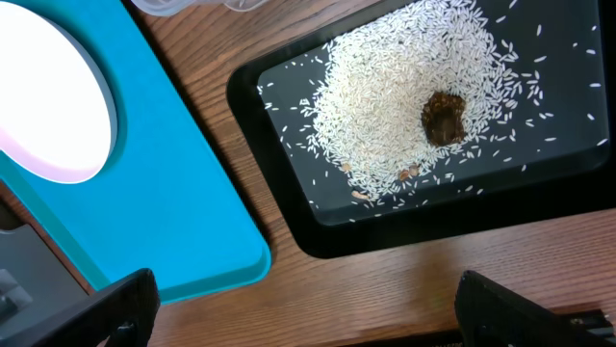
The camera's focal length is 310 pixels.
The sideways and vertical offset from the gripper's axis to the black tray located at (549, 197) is 19.7 cm to the right and 5.2 cm down.
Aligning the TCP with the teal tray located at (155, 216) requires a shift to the left.
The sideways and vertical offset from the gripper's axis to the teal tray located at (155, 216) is 18.5 cm to the left and 13.6 cm down.
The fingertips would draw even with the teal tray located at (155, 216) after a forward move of 25.1 cm.
